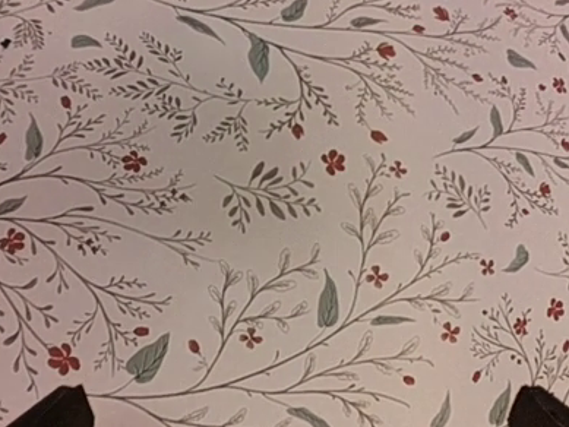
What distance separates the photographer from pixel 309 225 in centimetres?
30.8

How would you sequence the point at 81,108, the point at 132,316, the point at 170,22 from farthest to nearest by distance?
the point at 170,22 > the point at 81,108 > the point at 132,316

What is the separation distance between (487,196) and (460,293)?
0.076 meters

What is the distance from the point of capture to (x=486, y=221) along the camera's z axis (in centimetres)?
33.4

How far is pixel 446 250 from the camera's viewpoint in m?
0.322

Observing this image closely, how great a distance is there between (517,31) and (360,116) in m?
0.193

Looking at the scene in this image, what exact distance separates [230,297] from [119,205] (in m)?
0.086

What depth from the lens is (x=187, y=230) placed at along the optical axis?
0.962 ft

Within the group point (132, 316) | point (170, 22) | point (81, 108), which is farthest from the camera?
point (170, 22)

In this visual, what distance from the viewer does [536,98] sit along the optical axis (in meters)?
0.376

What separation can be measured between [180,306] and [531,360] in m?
0.239

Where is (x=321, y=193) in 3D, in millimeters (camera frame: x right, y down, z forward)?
(23, -12, 316)

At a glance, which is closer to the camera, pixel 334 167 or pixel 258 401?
pixel 258 401

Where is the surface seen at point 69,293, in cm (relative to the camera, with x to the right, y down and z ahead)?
(-12.4, 4.8, 26.9)

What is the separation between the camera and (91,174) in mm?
290

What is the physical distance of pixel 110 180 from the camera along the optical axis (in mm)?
292

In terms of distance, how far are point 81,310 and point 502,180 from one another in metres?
0.299

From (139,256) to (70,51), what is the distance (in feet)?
0.494

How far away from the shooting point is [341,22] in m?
0.357

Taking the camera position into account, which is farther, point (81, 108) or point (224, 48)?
point (224, 48)

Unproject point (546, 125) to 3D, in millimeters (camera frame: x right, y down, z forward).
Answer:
(218, -70, 371)

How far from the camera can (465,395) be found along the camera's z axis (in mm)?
296

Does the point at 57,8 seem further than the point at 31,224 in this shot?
Yes
